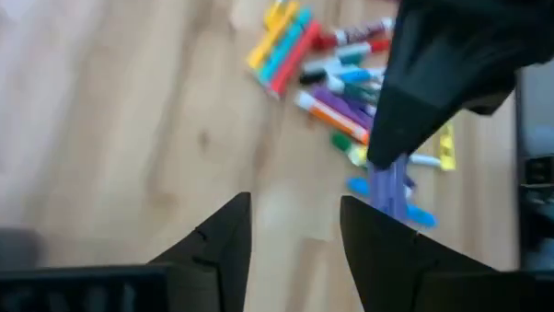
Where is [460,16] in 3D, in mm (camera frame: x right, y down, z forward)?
(72, -55, 116)

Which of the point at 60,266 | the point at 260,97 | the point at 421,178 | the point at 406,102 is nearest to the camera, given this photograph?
the point at 406,102

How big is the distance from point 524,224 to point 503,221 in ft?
0.116

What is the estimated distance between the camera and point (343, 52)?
39.9 centimetres

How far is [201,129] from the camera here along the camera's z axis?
1.118ft

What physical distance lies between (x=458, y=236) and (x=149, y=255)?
15.08 inches

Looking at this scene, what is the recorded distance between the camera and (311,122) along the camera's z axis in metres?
0.375

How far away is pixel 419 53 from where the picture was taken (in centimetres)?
13.2

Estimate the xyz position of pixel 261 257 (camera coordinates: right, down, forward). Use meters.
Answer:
(-0.017, 0.112, 0.329)

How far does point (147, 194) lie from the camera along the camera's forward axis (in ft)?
1.027

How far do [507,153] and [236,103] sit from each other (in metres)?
0.404

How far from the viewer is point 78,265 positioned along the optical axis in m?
0.285

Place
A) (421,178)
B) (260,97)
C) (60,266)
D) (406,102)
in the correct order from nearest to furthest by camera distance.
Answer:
(406,102), (60,266), (260,97), (421,178)

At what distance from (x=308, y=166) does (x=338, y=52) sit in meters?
0.160

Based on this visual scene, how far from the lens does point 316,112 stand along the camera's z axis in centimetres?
36.7

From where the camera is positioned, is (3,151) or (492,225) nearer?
(3,151)

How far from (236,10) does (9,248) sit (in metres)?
0.355

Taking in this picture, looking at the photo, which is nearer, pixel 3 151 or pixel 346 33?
pixel 3 151

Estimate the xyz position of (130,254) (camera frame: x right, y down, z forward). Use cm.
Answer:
(-14.9, 10.0, 29.8)

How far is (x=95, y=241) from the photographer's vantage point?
0.293 metres

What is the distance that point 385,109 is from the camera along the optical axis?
138mm

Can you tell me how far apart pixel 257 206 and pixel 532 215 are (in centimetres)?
40.2

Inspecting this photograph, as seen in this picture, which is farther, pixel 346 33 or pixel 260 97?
pixel 346 33
